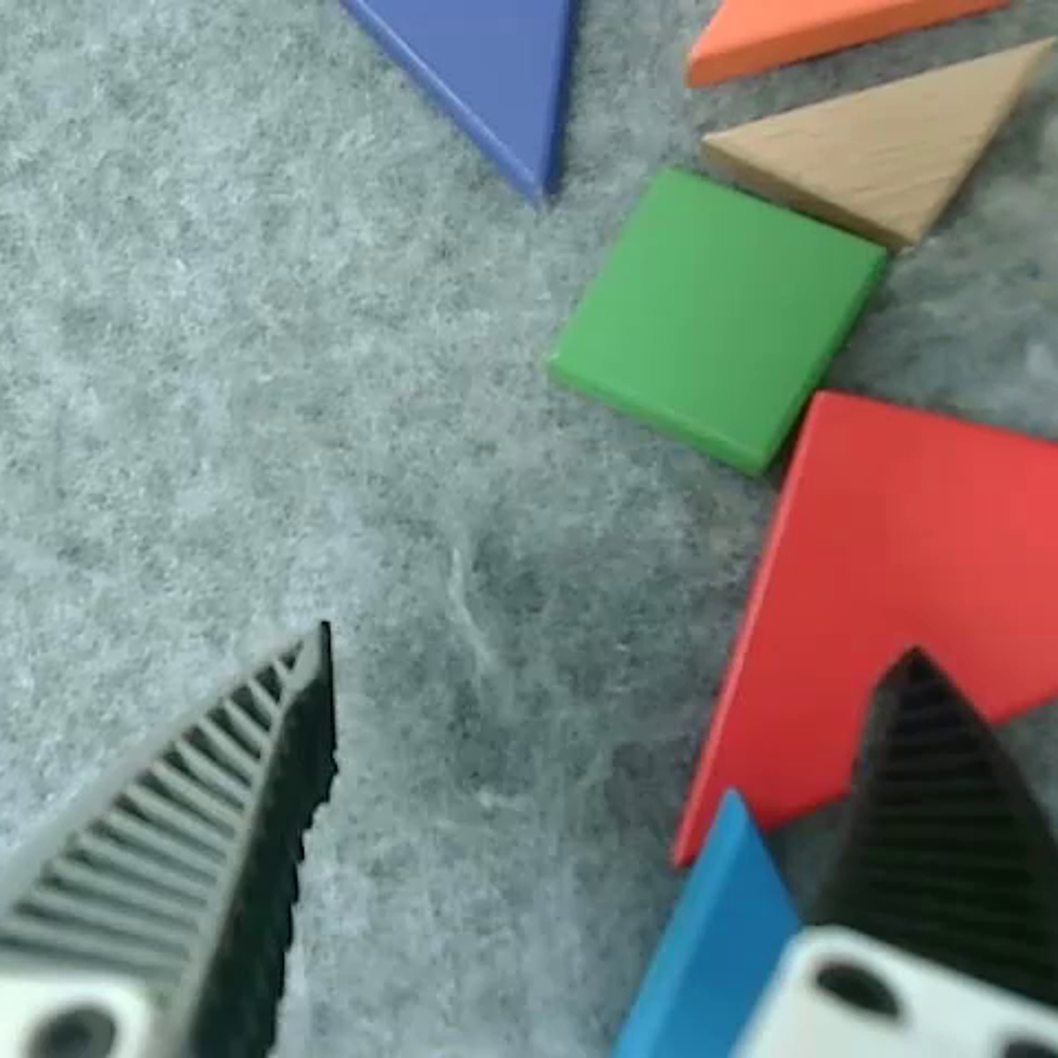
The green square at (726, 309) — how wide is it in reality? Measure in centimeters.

3.4 cm.

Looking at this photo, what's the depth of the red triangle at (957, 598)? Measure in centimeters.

12.7 cm.

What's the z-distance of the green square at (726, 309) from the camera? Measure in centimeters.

14.1 cm.

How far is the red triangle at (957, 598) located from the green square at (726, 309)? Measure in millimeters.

49 mm.

